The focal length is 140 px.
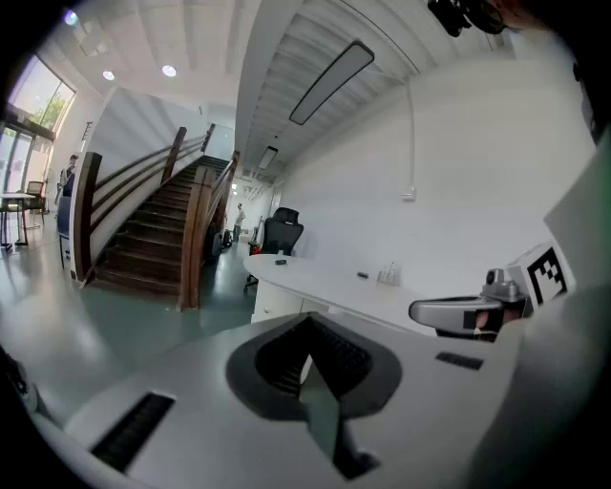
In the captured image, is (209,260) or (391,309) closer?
(391,309)

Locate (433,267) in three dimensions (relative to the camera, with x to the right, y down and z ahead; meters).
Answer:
(0.682, 0.128, 0.616)

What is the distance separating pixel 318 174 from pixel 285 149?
1.431 m

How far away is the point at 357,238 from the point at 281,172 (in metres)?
3.350

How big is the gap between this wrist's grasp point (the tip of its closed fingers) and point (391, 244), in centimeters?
94.5

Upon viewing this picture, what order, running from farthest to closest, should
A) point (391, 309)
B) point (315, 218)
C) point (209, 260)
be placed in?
point (209, 260) → point (315, 218) → point (391, 309)

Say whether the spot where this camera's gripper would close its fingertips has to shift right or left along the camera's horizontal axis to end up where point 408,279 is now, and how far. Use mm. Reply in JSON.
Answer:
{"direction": "right", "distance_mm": 592}

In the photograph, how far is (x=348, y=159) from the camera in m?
1.381

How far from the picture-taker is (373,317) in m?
0.376

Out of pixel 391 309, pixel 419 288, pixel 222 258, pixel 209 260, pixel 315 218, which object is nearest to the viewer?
pixel 391 309

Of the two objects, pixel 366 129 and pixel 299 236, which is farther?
pixel 299 236

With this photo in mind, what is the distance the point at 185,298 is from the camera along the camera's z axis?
104.6cm

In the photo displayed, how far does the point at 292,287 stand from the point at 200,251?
3.446ft

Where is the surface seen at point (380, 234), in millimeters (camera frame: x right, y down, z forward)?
(529, -68, 959)

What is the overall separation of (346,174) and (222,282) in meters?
2.035

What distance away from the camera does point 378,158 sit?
1.036m

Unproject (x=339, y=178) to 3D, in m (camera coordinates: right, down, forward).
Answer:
(0.366, -0.727, 1.485)

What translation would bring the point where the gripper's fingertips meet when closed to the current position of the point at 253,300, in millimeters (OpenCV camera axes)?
(-629, 613, 1471)

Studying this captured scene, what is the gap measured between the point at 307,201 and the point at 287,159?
6.055 ft

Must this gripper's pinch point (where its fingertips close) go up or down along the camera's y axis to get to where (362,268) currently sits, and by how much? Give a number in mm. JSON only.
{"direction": "down", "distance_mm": 137}

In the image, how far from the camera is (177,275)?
1269 mm

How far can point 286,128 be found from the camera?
6.594ft

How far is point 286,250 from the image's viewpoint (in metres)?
1.838

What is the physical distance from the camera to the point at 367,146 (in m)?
1.161

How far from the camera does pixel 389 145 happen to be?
946 mm

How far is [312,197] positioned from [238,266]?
1834 mm

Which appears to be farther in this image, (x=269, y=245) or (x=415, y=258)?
(x=269, y=245)
